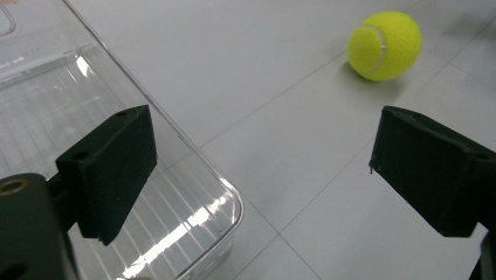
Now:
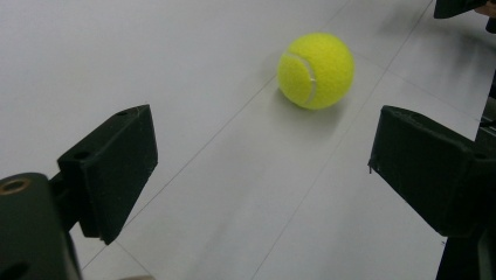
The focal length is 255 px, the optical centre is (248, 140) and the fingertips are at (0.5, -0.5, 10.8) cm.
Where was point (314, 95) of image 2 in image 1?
[382, 61]
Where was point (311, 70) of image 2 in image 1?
[383, 38]
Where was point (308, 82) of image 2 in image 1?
[379, 48]
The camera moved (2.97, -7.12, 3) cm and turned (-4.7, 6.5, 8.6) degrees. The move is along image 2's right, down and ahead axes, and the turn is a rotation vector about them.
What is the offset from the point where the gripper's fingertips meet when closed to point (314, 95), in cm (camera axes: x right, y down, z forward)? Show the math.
In image 1: (382, 61)
Lens distortion: small
Without the rotation = (382, 61) rotated by (4.7, -6.5, -8.6) degrees = (336, 25)
Parallax in y = 25 - 95 = -70 px
Pixels from centre = 25 - 140 = -115 px
Depth = (focal length * move down - pixels from centre * move ahead) / parallax = (255 * (-7.12) - (-115) * 3) / (-70) = (-1815.6 - (-345)) / (-70) = -1470.6 / (-70) = 21.0 cm
Right of the camera = (x - centre x) * depth / focal length = (314 - 248) * 21.0 / 255 = 5.4 cm
Down from the camera = (y - centre y) * depth / focal length = (95 - 140) * 21.0 / 255 = -3.7 cm
From the fingertips = (right, down, depth) - fingertips = (5.4, -3.7, 21.0) - (0.5, -0.5, 10.8) = (4.9, -3.2, 10.2) cm
Would closing now pinch that exact spot? no
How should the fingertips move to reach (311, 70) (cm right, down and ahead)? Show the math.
In image 1: (383, 38)
Lens distortion: small
Without the rotation = (383, 38) rotated by (4.7, -6.5, -8.6) degrees = (335, 2)
Parallax in y = 2 - 70 = -68 px
Pixels from centre = 2 - 140 = -138 px
Depth = (focal length * move down - pixels from centre * move ahead) / parallax = (255 * (-7.12) - (-138) * 3) / (-68) = (-1815.6 - (-414)) / (-68) = -1401.6 / (-68) = 20.6 cm
Right of the camera = (x - centre x) * depth / focal length = (311 - 248) * 20.6 / 255 = 5.1 cm
Down from the camera = (y - centre y) * depth / focal length = (70 - 140) * 20.6 / 255 = -5.7 cm
From the fingertips = (right, down, depth) - fingertips = (5.1, -5.7, 20.6) - (0.5, -0.5, 10.8) = (4.6, -5.2, 9.8) cm
Would closing now pinch that exact spot? no
